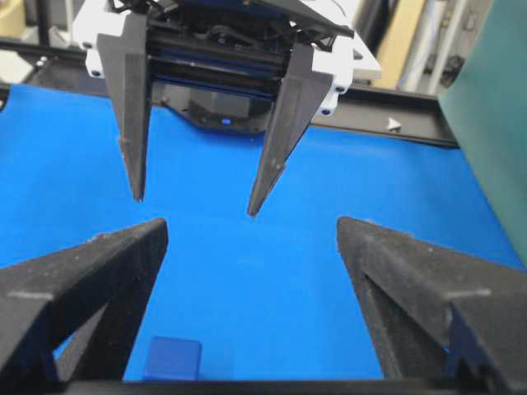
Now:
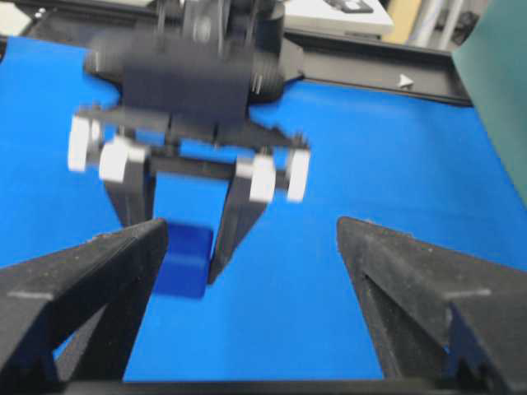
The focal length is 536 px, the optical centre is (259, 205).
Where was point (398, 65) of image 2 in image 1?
[386, 109]
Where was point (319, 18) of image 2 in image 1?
hidden
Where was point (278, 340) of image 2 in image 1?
[273, 378]
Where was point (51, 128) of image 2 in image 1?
[51, 172]
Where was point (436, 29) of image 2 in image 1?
[425, 72]
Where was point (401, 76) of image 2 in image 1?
[389, 119]
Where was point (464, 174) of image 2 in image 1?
[452, 213]
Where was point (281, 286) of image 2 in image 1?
[275, 325]
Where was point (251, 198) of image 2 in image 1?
moved
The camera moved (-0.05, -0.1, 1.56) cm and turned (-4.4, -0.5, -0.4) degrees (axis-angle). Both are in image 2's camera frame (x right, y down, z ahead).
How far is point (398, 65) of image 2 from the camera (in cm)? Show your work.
Match in image 1: (386, 109)
Lens distortion: small
With the camera's turn undone = (386, 109) rotated by (4.4, 0.5, 0.4) degrees = (394, 67)
Shift in x = 394 - 398 = -4 px, too small to triangulate
Depth ≈ 87.1 cm
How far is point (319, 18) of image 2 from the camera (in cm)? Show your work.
Match in image 1: hidden, so can't triangulate
Depth ≈ 110.4 cm
